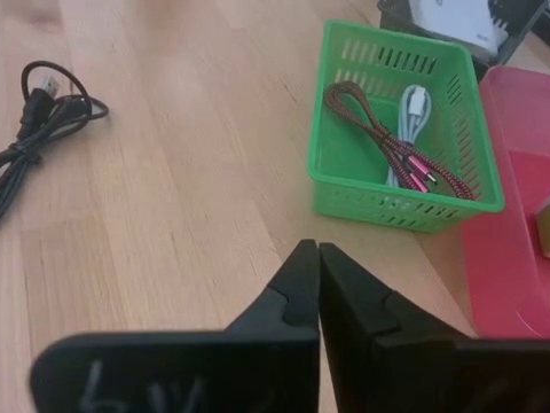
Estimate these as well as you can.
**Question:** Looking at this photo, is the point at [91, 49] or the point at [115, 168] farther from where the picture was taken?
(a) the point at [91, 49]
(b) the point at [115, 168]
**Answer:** (a)

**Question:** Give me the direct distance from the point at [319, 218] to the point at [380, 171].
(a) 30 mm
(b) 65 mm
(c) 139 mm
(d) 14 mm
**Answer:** (b)

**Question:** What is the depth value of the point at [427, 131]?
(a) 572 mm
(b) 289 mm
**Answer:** (b)

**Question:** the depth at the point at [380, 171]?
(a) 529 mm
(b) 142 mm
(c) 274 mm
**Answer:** (c)

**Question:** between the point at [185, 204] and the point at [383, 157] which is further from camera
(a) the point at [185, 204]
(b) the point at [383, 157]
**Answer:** (b)

